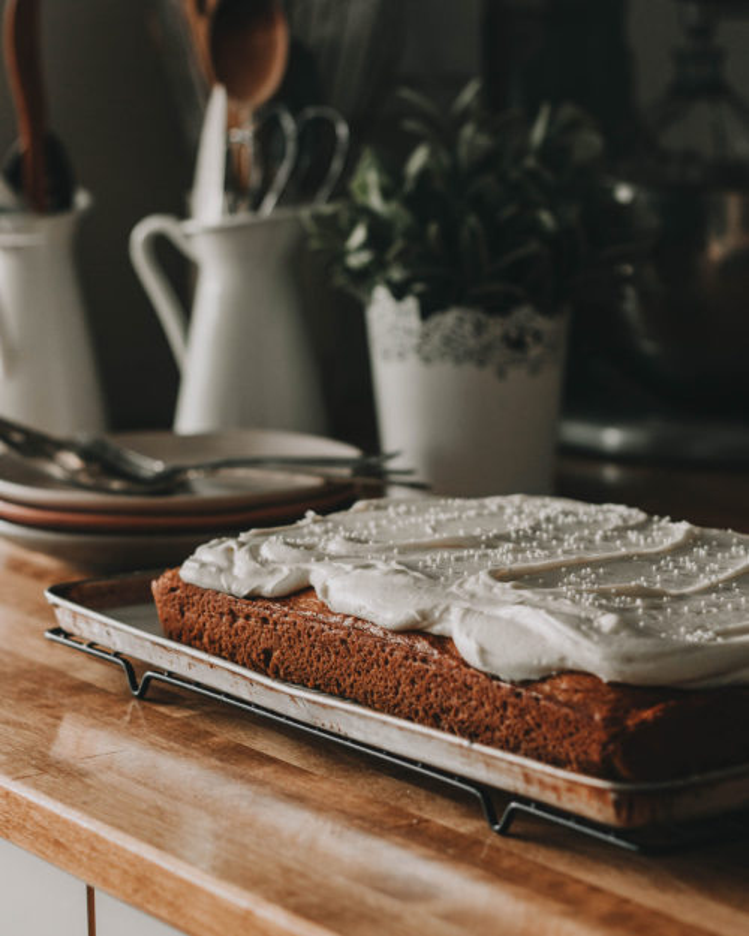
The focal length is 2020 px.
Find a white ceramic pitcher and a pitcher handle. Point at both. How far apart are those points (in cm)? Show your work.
White ceramic pitcher: pixel (235, 322), depth ≈ 144.9 cm
Pitcher handle: pixel (159, 277), depth ≈ 152.3 cm
Gap across the image ≈ 7.4 cm
Depth gap = 152.3 − 144.9 = 7.4 cm
Total distance = √(gap across the image² + depth gap²) = √(7.4² + 7.4²) = 10.5 cm
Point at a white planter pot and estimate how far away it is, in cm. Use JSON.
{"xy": [468, 396], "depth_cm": 133.2}
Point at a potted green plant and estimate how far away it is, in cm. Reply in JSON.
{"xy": [471, 282], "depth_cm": 131.5}
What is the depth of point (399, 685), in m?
0.930
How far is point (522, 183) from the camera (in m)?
1.337
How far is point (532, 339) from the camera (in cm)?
133.1
